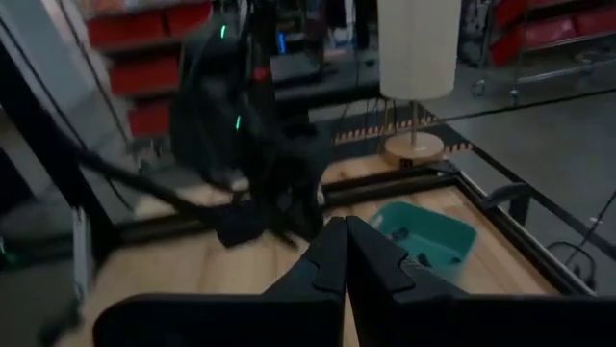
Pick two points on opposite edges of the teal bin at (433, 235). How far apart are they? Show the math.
Physical span ≈ 15.6 cm
Edges: (376, 213), (468, 257)
Span in the image = √((468 − 376)² + (257 − 213)²) = 102 px
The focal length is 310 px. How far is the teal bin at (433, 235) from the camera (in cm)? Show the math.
Depth = focal length × physical span ÷ span in the image = 310 × 15.6 ÷ 102 = 47.4 cm
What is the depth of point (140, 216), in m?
0.68
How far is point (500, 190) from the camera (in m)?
0.56
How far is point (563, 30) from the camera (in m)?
2.81
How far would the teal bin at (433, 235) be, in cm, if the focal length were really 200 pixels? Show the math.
Depth = focal length × physical span ÷ span in the image = 200 × 15.6 ÷ 102 = 30.6 cm
